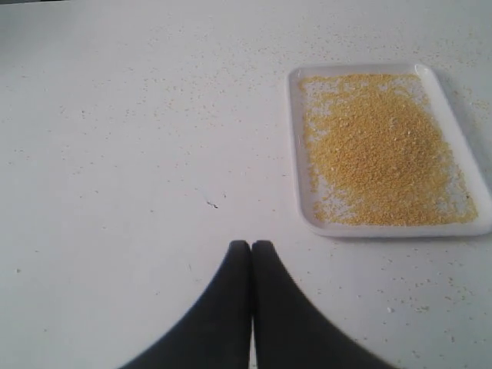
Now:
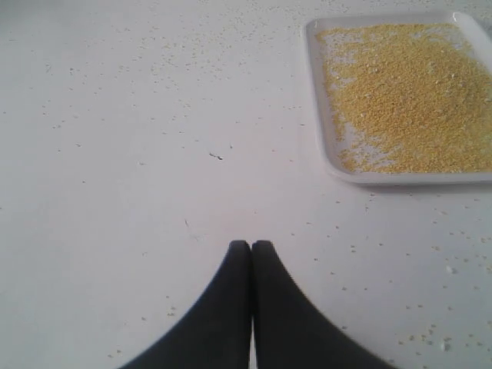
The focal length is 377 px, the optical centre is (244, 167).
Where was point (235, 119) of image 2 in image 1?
[228, 168]
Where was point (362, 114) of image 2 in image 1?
[332, 168]
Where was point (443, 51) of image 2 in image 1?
[404, 105]
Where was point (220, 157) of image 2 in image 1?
[215, 206]
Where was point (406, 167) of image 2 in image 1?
[364, 219]
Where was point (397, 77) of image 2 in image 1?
[363, 132]
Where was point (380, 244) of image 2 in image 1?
[340, 287]
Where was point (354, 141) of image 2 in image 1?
[325, 194]
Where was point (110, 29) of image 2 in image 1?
[114, 68]
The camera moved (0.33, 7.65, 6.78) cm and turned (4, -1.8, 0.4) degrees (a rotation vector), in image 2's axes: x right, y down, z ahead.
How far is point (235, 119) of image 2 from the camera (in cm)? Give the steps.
Match in image 1: (228, 168)
Lens distortion: small
With the camera's turn undone = (228, 168) rotated by (-4, 1.8, -0.4) degrees = (240, 194)
Parallax in y = 194 - 119 = 75 px
Pixels from centre = 194 - 167 = 27 px
Depth = (focal length * move down - pixels from centre * move ahead) / parallax = (377 * 7.65 - 27 * 6.78) / 75 = (2884.05 - 183.06) / 75 = 2700.99 / 75 = 36.0 cm
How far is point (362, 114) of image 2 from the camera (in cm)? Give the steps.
Match in image 1: (332, 168)
Lens distortion: small
With the camera's turn undone = (332, 168) rotated by (-4, 1.8, -0.4) degrees = (345, 194)
Parallax in y = 194 - 114 = 80 px
Pixels from centre = 194 - 167 = 27 px
Depth = (focal length * move down - pixels from centre * move ahead) / parallax = (377 * 7.65 - 27 * 6.78) / 80 = (2884.05 - 183.06) / 80 = 2700.99 / 80 = 33.8 cm
